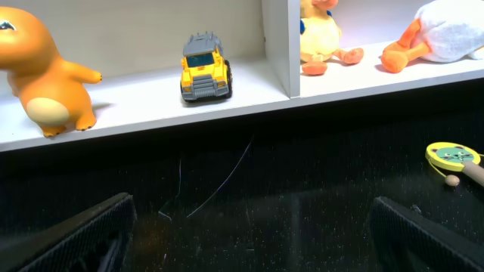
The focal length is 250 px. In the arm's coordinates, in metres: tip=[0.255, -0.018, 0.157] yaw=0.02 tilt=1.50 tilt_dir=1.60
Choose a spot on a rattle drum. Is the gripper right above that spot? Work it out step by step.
Rattle drum: pixel (454, 159)
Where the gripper would land: below the image
Gap right in the image ≈ 0.236 m
Gap up in the image ≈ 0.186 m
Image right, in the arm's axes = (cos(yaw), sin(yaw)) = (cos(0.02), sin(0.02)) = (1.000, 0.020)
Image up, in the arm's axes = (-sin(yaw), cos(yaw)) = (-0.020, 1.000)
Move = gap right * image right + gap up * image up = 0.236 * (1.000, 0.020) + 0.186 * (-0.020, 1.000) = (0.232, 0.191) m
New position = tip + move = (0.255, -0.018) + (0.232, 0.191) = (0.487, 0.173) m
Length of the move = sqrt(0.232^2 + 0.191^2) = 0.301 m
Lined up (within 0.02 m)? 0.301 >= 0.02, so no
